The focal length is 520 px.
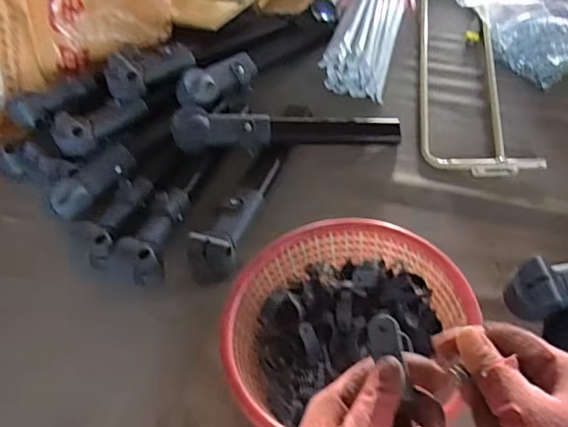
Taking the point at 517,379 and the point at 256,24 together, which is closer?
the point at 517,379

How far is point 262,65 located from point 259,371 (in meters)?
0.68

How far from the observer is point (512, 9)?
40.91 inches

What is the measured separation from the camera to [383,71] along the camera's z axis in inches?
39.09

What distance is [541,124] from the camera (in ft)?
2.91

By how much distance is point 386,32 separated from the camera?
1.06 m

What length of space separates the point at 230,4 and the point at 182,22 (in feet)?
0.35

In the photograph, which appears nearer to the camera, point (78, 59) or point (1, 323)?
point (1, 323)

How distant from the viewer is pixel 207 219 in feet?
2.76

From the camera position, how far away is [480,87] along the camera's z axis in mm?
977

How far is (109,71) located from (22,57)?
9.26 inches

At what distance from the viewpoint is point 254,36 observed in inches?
44.05

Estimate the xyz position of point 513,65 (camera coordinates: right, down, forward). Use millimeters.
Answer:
(455, -293, 998)

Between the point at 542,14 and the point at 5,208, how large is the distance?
1.07m

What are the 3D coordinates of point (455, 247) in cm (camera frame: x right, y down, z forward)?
(26.1, 5.1, 76.8)

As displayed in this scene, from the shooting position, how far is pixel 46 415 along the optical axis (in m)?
0.86

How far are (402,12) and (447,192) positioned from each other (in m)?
0.52

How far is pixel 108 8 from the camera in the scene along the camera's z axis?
1100 millimetres

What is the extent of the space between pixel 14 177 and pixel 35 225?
0.15 meters

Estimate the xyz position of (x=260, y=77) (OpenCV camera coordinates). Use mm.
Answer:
(-48, -285, 1094)

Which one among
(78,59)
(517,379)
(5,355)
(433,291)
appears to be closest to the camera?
(517,379)

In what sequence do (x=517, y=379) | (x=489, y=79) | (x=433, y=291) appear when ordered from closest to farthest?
(x=517, y=379), (x=433, y=291), (x=489, y=79)
